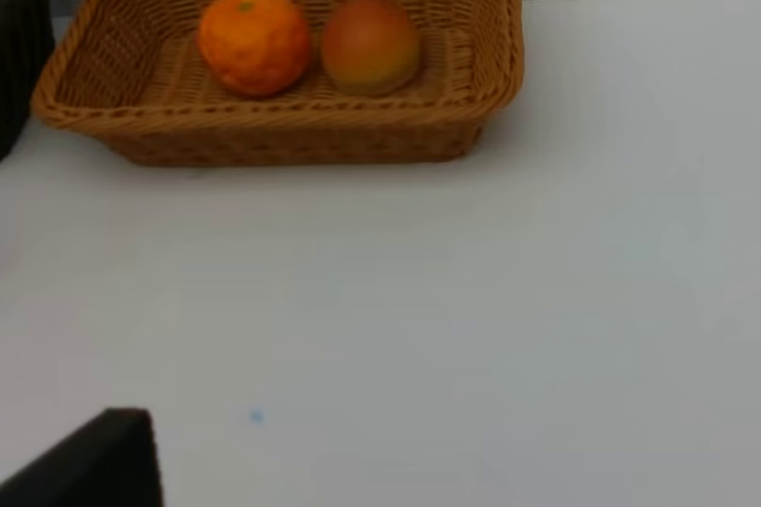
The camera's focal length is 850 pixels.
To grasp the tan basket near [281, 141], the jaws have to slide left.
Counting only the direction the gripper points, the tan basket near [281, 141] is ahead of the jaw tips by 0.42 m.
